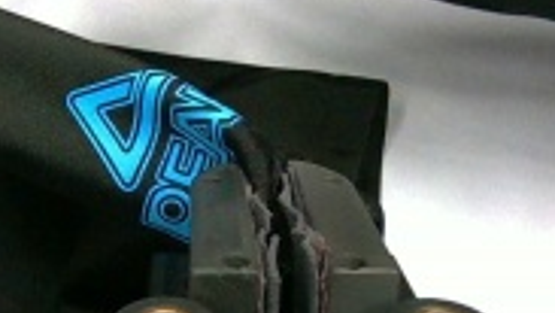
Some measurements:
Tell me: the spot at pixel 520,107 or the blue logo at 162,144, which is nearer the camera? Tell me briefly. I'd say the blue logo at 162,144.
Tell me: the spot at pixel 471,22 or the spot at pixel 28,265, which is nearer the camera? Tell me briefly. I'd say the spot at pixel 28,265.
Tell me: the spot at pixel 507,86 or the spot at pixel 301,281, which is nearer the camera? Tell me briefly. I'd say the spot at pixel 301,281.
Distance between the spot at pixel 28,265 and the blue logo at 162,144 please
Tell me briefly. Best guess: 3.6 in.
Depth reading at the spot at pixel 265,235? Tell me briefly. 3.7 in.
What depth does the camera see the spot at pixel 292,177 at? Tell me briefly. About 4.3 in.
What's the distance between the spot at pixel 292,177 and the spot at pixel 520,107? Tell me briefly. About 6.4 in, straight-line.
